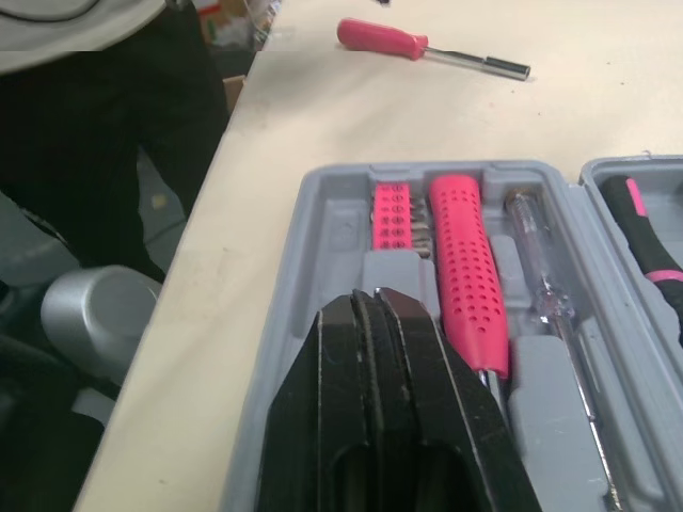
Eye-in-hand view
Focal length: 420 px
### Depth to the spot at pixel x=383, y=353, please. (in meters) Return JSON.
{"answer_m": 0.067}

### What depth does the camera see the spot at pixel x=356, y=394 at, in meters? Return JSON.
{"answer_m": 0.060}

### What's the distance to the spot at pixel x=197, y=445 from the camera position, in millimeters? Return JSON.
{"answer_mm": 141}

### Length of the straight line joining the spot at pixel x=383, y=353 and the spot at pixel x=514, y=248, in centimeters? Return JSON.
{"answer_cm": 12.6}

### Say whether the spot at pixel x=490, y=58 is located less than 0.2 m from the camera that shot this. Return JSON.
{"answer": false}

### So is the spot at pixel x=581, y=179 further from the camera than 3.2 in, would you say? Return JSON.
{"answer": true}

